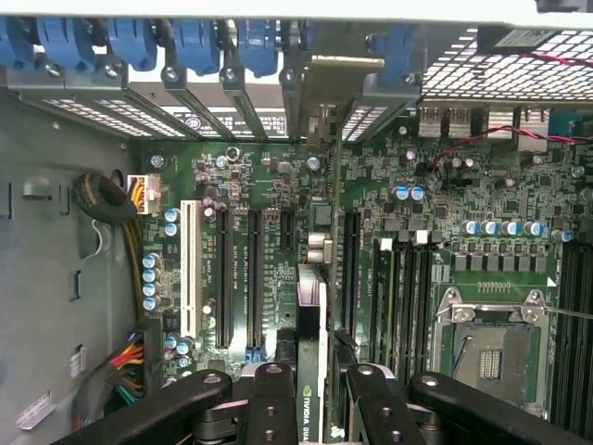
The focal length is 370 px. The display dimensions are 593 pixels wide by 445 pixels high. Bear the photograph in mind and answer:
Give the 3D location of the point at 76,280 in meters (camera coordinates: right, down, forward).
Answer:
(-0.109, 0.027, 0.180)

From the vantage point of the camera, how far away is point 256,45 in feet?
0.361

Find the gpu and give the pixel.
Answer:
(312, 311)

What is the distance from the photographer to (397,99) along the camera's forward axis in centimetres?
12.7

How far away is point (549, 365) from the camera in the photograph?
0.240 metres

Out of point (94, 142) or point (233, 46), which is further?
point (94, 142)

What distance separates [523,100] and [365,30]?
0.435ft

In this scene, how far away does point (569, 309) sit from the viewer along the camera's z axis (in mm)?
236

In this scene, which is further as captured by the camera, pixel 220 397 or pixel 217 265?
pixel 217 265

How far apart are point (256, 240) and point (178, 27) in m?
0.142

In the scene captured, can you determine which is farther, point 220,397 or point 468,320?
point 468,320

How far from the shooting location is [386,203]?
0.765 feet

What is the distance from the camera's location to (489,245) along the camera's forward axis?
235mm

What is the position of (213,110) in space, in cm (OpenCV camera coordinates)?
(-3.6, -5.0, 15.8)

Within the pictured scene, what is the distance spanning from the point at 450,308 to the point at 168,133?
0.681 ft

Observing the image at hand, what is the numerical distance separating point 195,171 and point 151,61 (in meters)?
0.118

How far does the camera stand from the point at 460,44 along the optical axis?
0.127 metres

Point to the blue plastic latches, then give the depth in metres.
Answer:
[195, 43], 0.109 metres

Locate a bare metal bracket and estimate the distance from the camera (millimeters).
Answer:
(323, 88), 127 millimeters

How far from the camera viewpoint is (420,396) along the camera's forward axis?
95 mm
